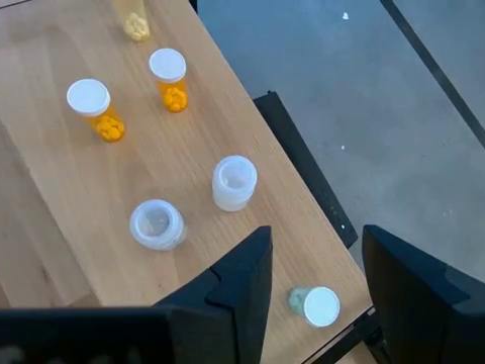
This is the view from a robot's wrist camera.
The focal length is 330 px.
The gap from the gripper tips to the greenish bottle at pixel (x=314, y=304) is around 13.6 centimetres.
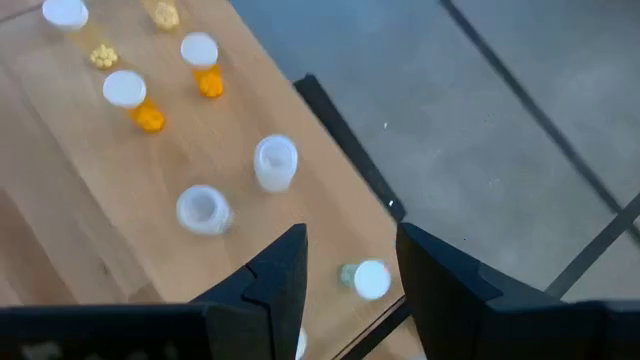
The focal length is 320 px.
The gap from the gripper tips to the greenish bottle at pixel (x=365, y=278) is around 12.8 centimetres.
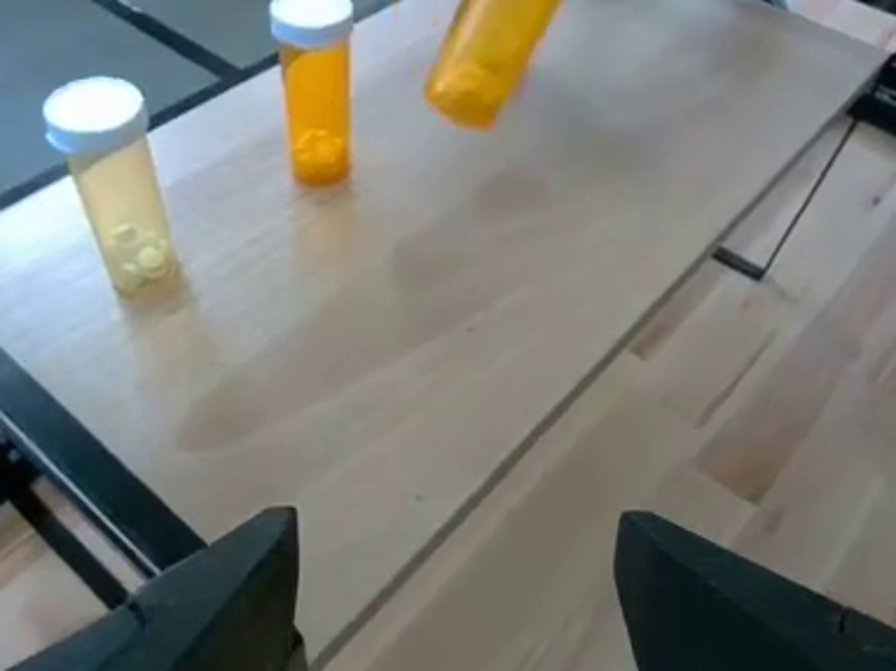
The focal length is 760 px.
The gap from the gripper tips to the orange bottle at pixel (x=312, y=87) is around 19.7 centimetres.
